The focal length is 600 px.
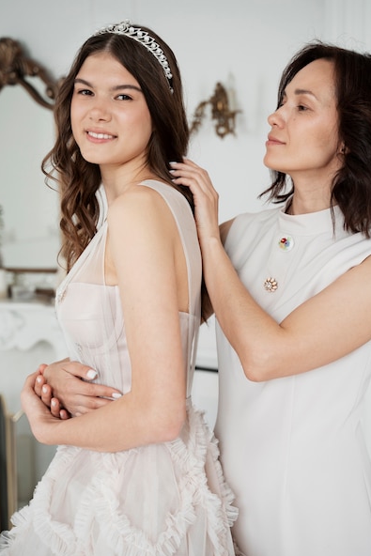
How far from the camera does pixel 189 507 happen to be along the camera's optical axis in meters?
1.26

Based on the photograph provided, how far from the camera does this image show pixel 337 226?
1.50 metres

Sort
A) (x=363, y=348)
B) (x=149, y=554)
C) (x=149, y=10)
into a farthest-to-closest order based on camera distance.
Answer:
(x=149, y=10) > (x=363, y=348) > (x=149, y=554)

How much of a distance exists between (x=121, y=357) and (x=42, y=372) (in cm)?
29

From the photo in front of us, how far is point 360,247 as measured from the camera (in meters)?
1.41

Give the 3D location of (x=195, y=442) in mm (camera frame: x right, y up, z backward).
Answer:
(24, -387, -1409)

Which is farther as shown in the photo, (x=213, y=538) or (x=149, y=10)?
(x=149, y=10)

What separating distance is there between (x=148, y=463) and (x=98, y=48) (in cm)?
101

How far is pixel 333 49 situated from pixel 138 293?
879 mm

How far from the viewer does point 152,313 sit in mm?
1182

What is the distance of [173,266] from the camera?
1244mm

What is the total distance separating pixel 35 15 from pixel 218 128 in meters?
1.45

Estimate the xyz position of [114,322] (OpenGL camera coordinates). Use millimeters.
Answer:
(-160, -100, -1343)

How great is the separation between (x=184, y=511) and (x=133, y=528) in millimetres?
113

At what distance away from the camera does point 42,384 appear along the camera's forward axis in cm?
152

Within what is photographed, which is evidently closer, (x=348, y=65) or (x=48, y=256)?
(x=348, y=65)

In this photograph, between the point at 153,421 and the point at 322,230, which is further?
the point at 322,230

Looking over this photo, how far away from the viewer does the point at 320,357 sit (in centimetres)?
135

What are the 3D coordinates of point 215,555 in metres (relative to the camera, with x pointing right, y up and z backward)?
(0.06, -0.60, -1.30)

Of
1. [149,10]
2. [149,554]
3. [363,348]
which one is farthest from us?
[149,10]

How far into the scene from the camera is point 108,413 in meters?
1.26

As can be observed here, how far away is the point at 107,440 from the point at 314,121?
2.99 ft

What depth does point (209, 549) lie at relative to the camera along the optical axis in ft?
4.25
